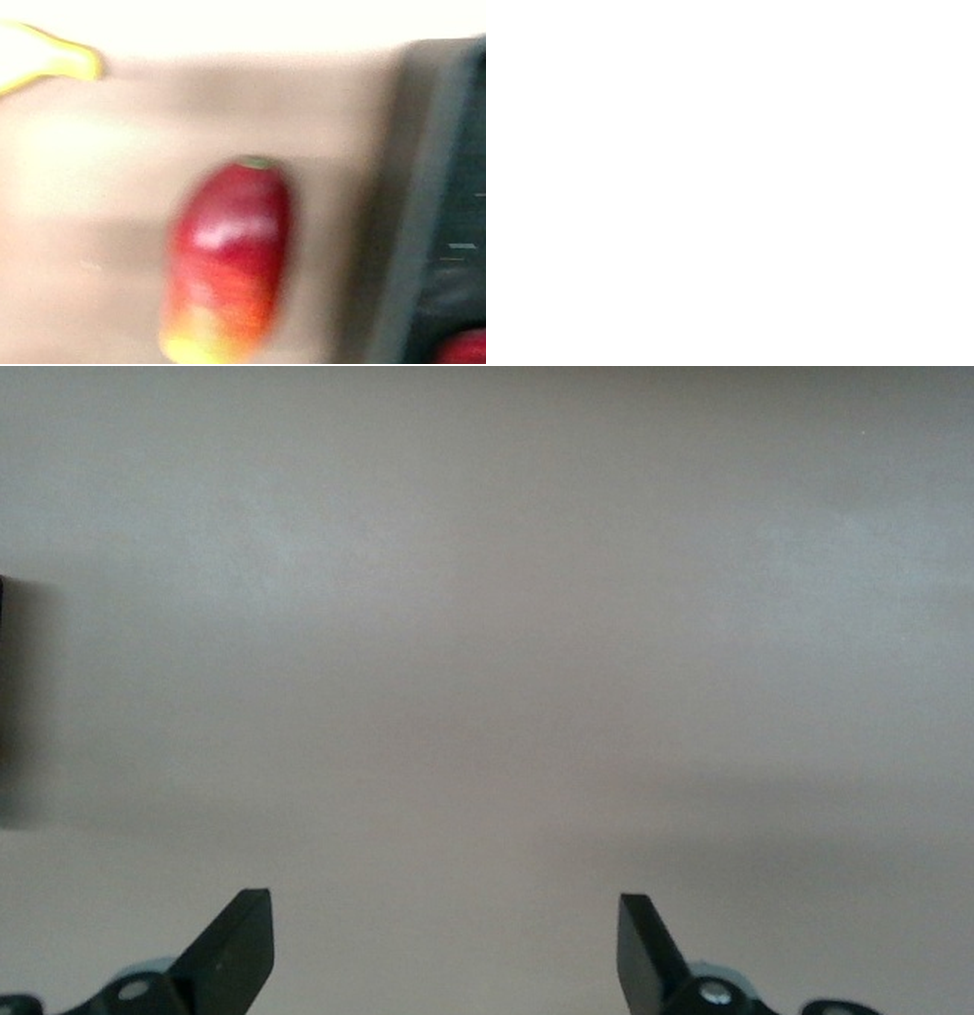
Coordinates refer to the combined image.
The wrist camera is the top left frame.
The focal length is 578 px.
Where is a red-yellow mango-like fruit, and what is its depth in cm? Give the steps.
Location: (228, 264)
Edge pixels: (167, 258), (284, 274)
Span in pixels = √((284 - 167)² + (274 - 258)²) = 118 px
Physical span ≈ 5.8 cm
Distance = focal length × physical span / span in pixels = 578 × 5.8 / 118 = 28.4 cm
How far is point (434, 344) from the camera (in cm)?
33.4
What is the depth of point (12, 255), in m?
0.35
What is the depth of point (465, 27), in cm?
28.5
